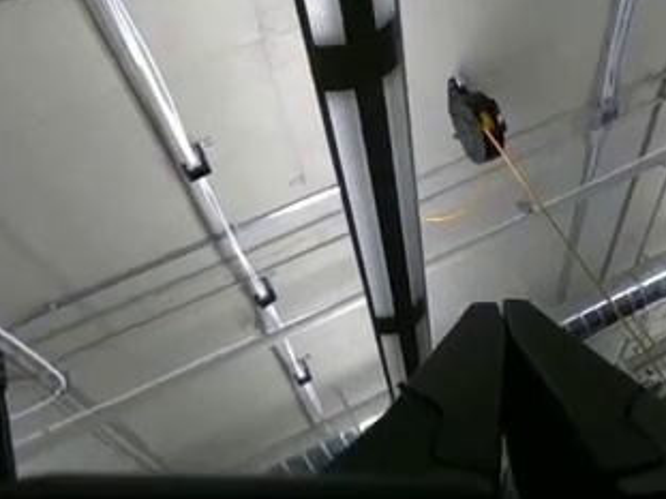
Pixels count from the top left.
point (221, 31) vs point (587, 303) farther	Point (587, 303).
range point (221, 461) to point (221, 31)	9.3ft.
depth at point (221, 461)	13.8ft.
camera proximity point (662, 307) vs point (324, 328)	Point (324, 328).
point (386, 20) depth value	4.4ft.
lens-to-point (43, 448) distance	11.4ft.
